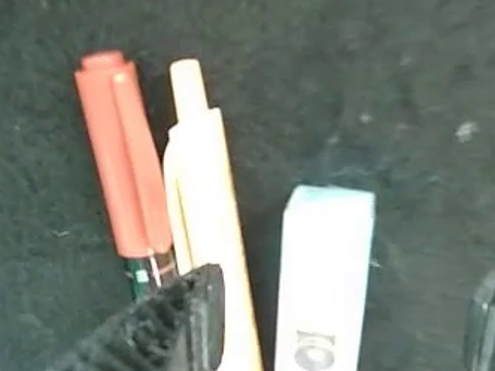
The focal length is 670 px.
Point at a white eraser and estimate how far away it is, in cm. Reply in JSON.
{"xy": [321, 327], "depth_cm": 14.9}
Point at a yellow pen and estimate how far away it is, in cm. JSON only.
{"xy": [216, 237], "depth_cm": 14.1}
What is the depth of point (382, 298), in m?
0.155
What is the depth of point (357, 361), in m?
0.160
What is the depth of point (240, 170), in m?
0.150
